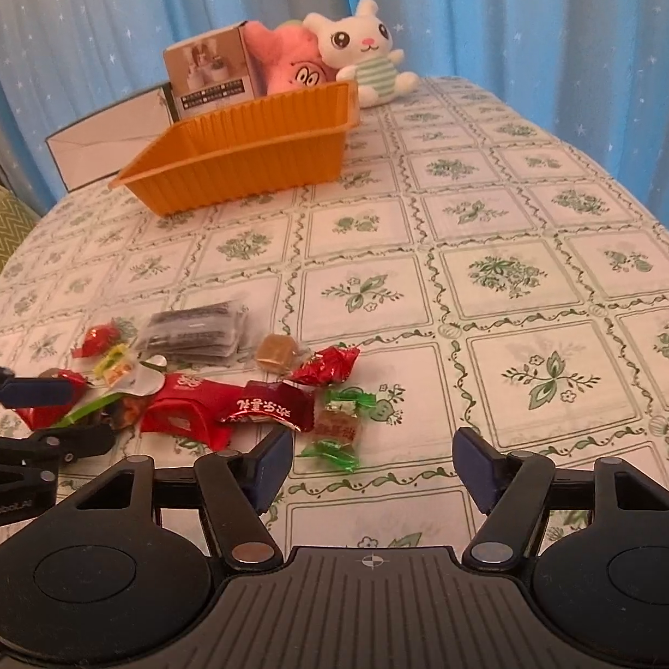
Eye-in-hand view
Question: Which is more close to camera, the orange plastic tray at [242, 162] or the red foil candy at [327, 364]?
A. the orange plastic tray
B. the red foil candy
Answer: B

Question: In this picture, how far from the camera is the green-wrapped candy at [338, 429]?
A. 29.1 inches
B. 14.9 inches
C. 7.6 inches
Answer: C

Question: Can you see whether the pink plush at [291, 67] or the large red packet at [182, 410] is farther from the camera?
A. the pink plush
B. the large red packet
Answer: A

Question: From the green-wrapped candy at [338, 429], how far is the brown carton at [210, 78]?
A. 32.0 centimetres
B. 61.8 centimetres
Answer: B

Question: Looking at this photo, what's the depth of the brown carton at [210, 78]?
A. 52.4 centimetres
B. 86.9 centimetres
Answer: A

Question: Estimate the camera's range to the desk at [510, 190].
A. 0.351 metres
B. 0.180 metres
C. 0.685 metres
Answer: A

